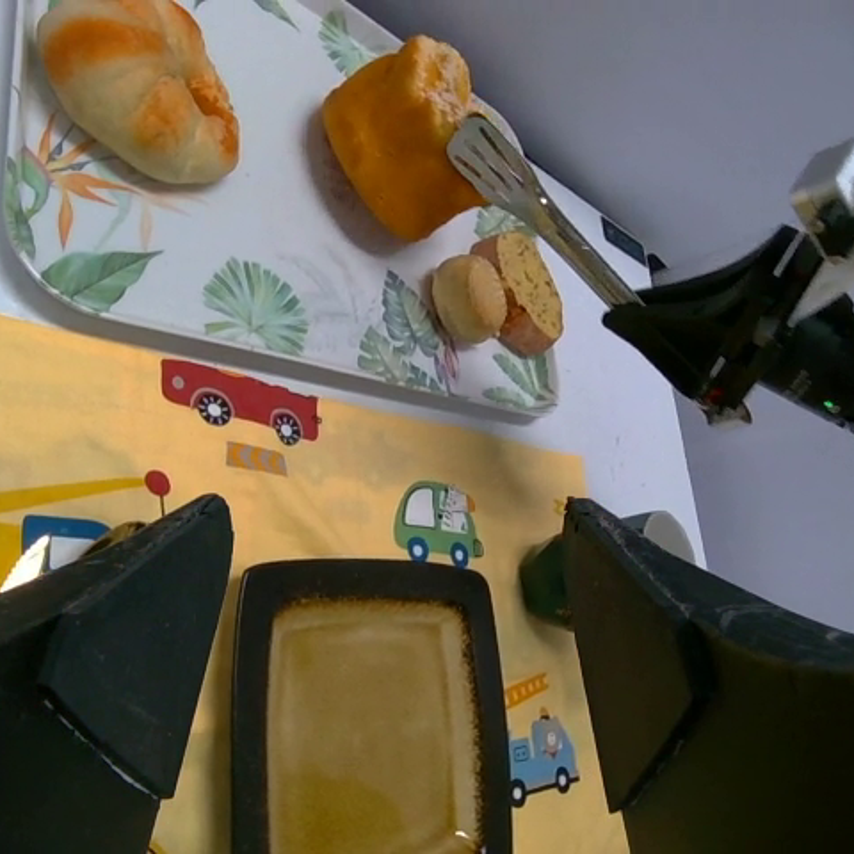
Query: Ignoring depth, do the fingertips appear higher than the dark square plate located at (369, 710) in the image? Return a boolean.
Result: True.
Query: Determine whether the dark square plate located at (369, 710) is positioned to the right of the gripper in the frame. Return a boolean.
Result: False
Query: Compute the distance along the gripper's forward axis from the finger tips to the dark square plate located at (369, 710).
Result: ~4.7 cm.
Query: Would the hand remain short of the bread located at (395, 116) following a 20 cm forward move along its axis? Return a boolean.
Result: True
